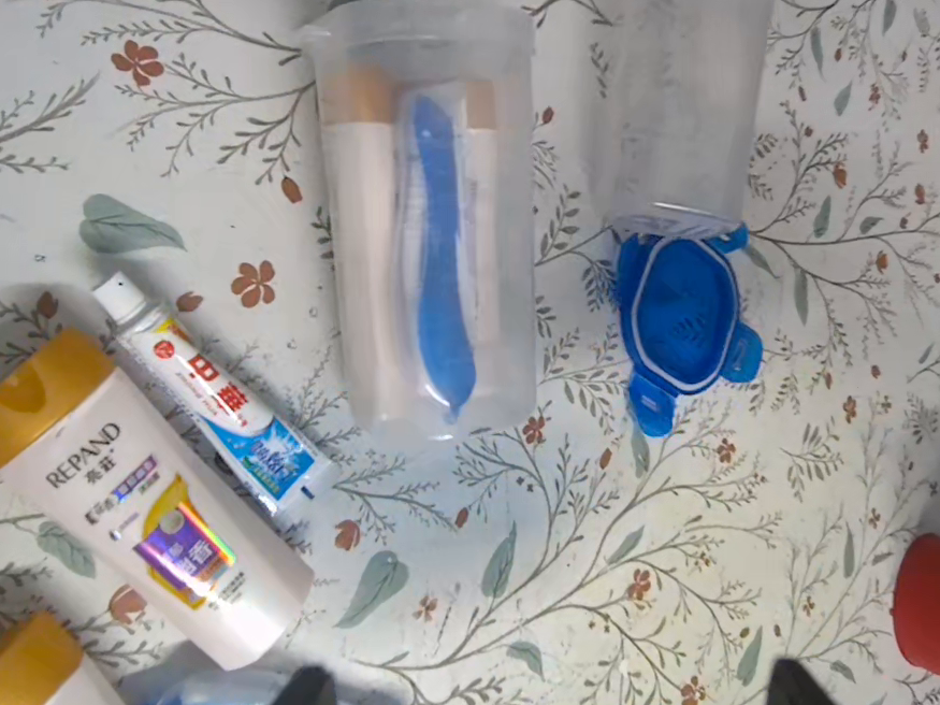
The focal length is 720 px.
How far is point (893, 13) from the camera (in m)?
0.539
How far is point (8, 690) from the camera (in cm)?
20.7
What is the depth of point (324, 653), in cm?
28.4
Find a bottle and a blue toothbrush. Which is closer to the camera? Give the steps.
Bottle: at (67, 429), depth ≈ 21.5 cm
Blue toothbrush: at (439, 312), depth ≈ 25.8 cm
Compare the depths: 21.5 < 25.8
Answer: bottle
